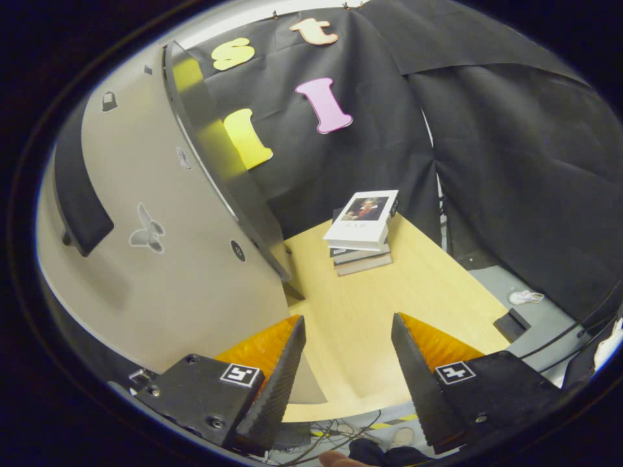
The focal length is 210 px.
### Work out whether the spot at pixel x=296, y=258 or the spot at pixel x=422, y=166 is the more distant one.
I think the spot at pixel x=422, y=166.

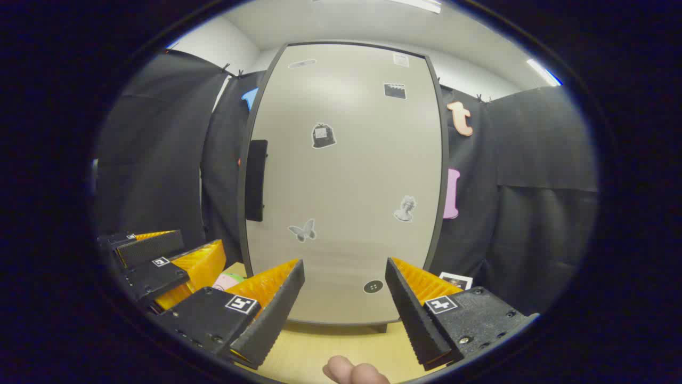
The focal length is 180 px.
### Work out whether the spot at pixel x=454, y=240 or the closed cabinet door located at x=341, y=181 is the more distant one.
I think the spot at pixel x=454, y=240.

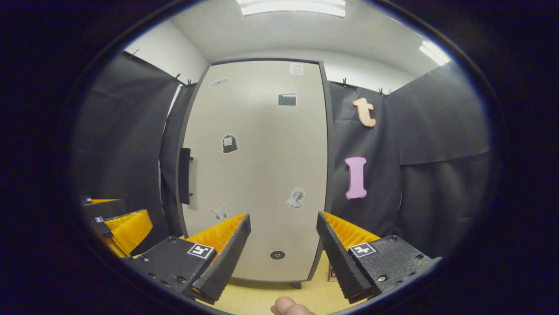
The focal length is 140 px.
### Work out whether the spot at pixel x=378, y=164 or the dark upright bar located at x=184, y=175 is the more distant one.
I think the spot at pixel x=378, y=164.

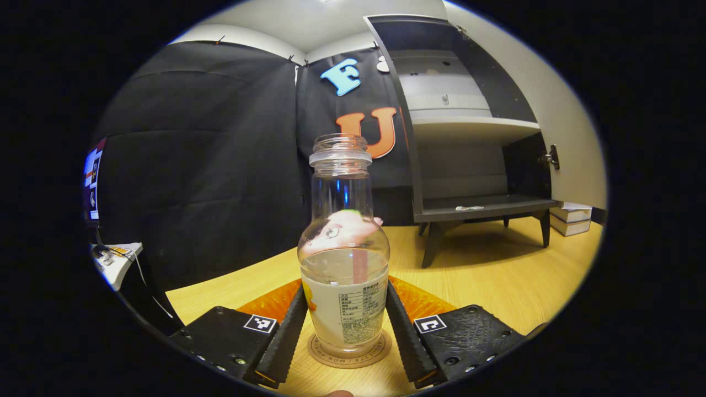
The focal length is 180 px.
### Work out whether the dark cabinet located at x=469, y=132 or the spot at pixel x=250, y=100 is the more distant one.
I think the spot at pixel x=250, y=100.

